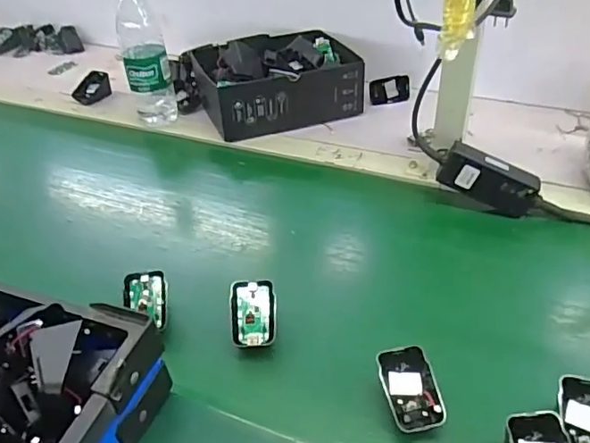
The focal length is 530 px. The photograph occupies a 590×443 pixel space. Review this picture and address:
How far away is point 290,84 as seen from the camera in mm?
813

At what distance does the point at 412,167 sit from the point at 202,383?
42.2 cm

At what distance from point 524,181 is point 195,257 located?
15.91 inches

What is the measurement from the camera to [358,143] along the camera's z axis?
2.667 ft

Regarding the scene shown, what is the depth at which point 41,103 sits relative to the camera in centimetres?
98.7

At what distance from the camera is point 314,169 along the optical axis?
77.0 centimetres

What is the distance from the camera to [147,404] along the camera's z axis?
0.452 m

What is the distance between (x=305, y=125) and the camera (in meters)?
0.860

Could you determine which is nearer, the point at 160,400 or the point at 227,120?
the point at 160,400

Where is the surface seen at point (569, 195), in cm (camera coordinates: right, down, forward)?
(35.6, -3.4, 68.8)

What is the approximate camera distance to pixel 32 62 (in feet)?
3.760

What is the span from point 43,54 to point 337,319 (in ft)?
3.184

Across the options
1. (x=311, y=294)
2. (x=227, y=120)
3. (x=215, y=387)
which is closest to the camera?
(x=215, y=387)

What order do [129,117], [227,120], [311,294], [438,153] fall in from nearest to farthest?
[311,294]
[438,153]
[227,120]
[129,117]

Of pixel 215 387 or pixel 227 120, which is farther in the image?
pixel 227 120

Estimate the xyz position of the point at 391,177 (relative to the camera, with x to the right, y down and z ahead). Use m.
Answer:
(0.133, -0.061, 0.735)

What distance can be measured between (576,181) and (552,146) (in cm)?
8.0

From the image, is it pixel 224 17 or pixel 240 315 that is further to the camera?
pixel 224 17

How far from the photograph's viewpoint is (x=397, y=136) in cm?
81.7

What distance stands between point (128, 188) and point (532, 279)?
556mm

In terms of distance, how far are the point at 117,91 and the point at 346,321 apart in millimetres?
669

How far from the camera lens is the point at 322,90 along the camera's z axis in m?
0.834

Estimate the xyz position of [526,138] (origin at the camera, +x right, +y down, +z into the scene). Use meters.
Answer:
(0.348, -0.124, 0.798)
